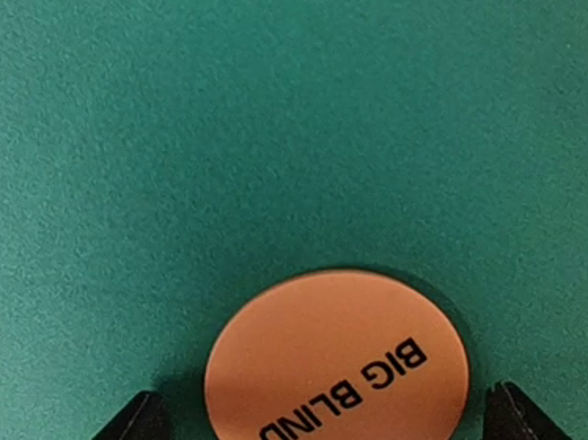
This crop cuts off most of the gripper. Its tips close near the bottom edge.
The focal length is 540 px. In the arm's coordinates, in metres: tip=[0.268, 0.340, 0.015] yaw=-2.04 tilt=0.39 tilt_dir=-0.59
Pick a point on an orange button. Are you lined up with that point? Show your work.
Orange button: at (337, 374)
Where the gripper would land: (328, 421)
Gap right in the image ≈ 0.002 m
Gap up in the image ≈ 0.011 m
Image right, in the arm's axes = (cos(yaw), sin(yaw)) = (cos(-2.04), sin(-2.04)) = (-0.452, -0.892)
Image up, in the arm's axes = (-sin(yaw), cos(yaw)) = (0.892, -0.452)
Move = gap right · image right + gap up · image up = 0.002 · (-0.452, -0.892) + 0.011 · (0.892, -0.452) = (0.009, -0.007) m
New position = tip + move = (0.268, 0.340) + (0.009, -0.007) = (0.277, 0.333) m
Distance to move = √(0.009² + (-0.007)²) = 0.011 m
Lined up (within 0.02 m)? 0.011 < 0.02, so yes
